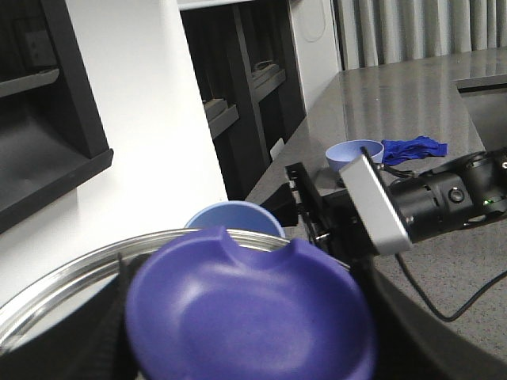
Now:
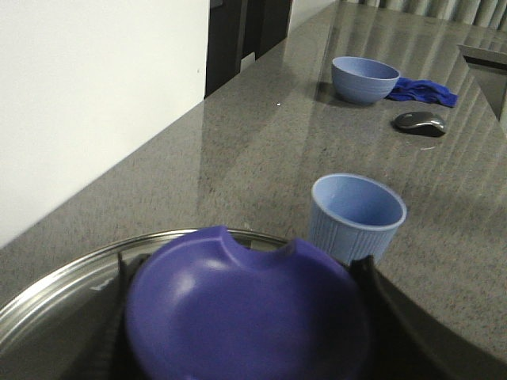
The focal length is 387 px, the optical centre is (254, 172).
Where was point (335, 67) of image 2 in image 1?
[328, 158]
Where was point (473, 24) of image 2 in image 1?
[472, 51]
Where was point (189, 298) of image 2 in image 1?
moved
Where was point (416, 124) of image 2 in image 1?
hidden
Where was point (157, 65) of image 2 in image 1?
[186, 214]
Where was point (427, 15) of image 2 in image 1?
[425, 56]
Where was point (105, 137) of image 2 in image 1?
hidden
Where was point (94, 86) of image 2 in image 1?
hidden
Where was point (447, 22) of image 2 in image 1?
[447, 57]
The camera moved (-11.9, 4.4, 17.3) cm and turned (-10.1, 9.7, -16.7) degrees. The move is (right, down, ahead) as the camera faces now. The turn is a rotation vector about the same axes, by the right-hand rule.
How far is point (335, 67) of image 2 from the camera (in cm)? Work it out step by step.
Same point in image 1: (328, 158)
Lens distortion: small
Corrected for the turn = (328, 158) rotated by (10.1, -9.7, 16.7) degrees = (274, 103)
Disparity in x = 274 - 335 = -61 px
Pixels from centre = 274 - 254 = 20 px
Depth = (focal length * move right - pixels from centre * move ahead) / disparity = (387 * (-11.9) - 20 * 17.3) / (-61) = (-4605.3 - 346) / (-61) = -4951.3 / (-61) = 81.2 cm
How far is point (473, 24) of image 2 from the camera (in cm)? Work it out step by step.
Same point in image 1: (472, 51)
Lens distortion: small
Corrected for the turn = (472, 51) rotated by (10.1, -9.7, 16.7) degrees = (436, 45)
Disparity in x = 436 - 473 = -37 px
Pixels from centre = 436 - 254 = 182 px
Depth = (focal length * move right - pixels from centre * move ahead) / disparity = (387 * (-11.9) - 182 * 17.3) / (-37) = (-4605.3 - 3148.6) / (-37) = -7753.9 / (-37) = 209.6 cm
